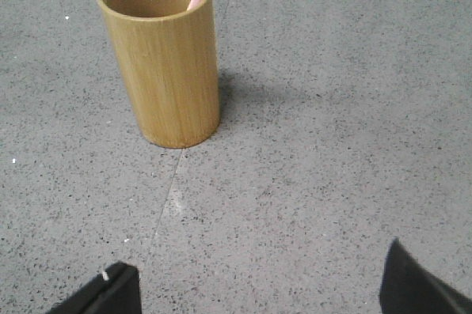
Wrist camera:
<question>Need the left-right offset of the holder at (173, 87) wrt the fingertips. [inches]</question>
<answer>Probably 2.6 inches left.</answer>
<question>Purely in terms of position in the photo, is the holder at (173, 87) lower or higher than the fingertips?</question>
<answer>In the photo, the holder at (173, 87) appears higher than the fingertips.</answer>
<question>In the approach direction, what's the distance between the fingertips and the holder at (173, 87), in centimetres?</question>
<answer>Approximately 21.3 centimetres.</answer>
